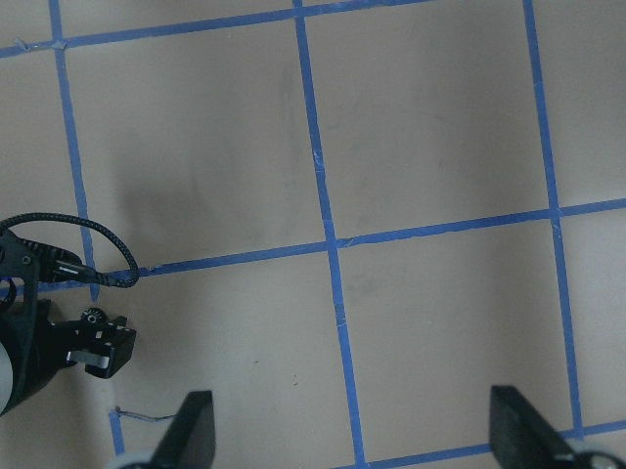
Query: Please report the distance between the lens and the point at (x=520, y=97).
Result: approx. 47.3 cm
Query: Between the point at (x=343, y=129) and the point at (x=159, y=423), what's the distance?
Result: approx. 36.1 cm
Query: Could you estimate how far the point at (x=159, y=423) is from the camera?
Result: approx. 47.4 cm
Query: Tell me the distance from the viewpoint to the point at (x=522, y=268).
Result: approx. 48.1 cm
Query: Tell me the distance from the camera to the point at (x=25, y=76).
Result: approx. 45.5 cm
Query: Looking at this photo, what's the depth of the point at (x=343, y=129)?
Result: approx. 46.8 cm
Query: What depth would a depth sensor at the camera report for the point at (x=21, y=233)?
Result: approx. 46.1 cm
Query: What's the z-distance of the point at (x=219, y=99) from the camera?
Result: approx. 46.2 cm
